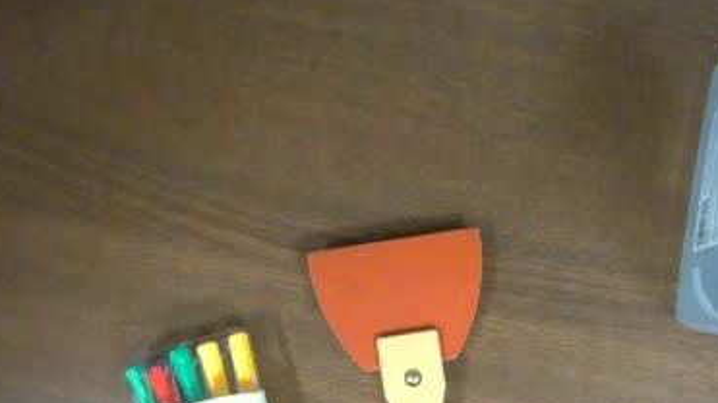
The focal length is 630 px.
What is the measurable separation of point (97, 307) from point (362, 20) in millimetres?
234

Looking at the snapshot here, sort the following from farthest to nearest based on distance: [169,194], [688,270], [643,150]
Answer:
[169,194] > [643,150] > [688,270]

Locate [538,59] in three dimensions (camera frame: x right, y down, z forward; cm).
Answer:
(11.0, -8.7, 38.3)

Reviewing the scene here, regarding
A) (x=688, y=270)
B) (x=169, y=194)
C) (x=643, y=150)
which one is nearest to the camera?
(x=688, y=270)

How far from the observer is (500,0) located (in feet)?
1.289

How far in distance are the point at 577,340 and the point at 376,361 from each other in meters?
0.116

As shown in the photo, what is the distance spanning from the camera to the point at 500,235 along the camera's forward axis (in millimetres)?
364

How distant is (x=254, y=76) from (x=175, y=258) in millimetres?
120

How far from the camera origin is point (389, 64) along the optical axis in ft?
1.285

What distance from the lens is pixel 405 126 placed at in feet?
1.257

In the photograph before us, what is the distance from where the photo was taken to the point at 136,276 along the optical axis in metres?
0.382

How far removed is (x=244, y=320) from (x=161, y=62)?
0.549 feet

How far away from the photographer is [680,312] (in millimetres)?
340

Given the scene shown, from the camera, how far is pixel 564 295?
0.353 meters

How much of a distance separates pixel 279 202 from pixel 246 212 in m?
0.020

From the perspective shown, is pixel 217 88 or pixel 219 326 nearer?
pixel 219 326

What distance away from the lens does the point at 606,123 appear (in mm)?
371

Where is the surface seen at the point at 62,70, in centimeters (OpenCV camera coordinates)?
(-18.1, -8.0, 41.4)

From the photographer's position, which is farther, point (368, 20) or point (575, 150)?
point (368, 20)

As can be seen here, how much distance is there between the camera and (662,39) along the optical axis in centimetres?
37.7

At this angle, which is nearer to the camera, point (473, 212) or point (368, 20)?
point (473, 212)

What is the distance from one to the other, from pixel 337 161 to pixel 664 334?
217mm

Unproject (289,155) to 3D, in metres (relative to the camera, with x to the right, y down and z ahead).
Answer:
(-0.041, -0.027, 0.387)
